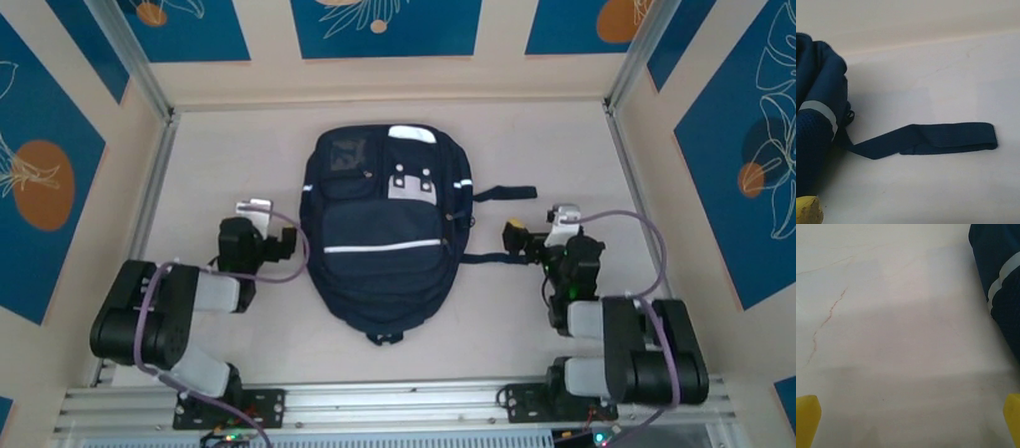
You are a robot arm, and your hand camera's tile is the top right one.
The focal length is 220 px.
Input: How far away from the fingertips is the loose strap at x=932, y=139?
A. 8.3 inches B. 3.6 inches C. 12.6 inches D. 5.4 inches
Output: D
